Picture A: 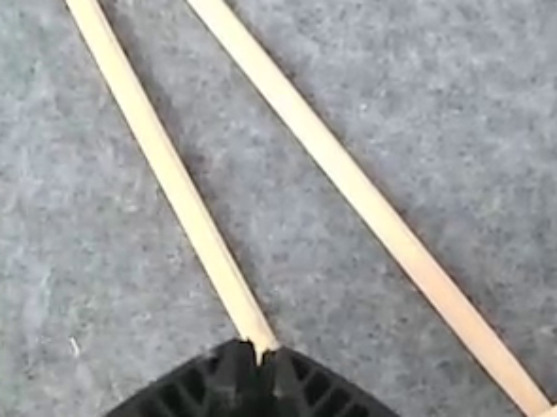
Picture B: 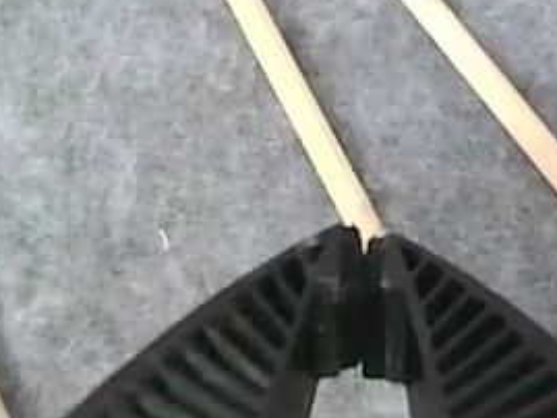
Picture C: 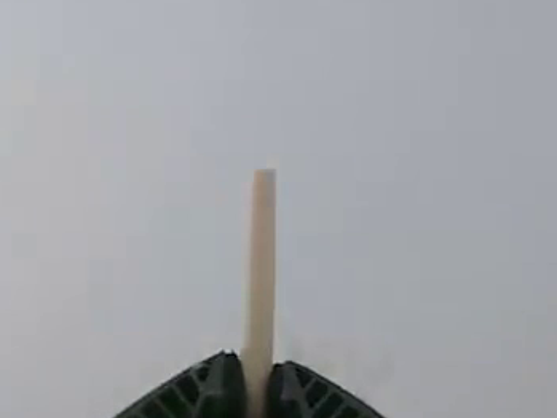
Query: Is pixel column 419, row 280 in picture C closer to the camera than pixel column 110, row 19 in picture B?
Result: no
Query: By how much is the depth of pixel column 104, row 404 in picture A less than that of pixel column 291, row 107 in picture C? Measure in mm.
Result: 192
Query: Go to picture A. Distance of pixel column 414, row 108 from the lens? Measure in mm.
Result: 164
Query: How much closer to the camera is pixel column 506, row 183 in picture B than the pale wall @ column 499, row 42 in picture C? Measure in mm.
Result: 176
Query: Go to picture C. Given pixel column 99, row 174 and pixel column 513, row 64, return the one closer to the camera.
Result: pixel column 513, row 64
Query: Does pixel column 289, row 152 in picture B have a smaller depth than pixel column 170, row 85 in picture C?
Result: yes
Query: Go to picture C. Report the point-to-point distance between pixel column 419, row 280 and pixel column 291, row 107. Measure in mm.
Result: 105
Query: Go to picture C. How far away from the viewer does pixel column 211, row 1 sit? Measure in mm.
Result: 377
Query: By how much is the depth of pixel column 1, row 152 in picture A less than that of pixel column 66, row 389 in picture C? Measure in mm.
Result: 197
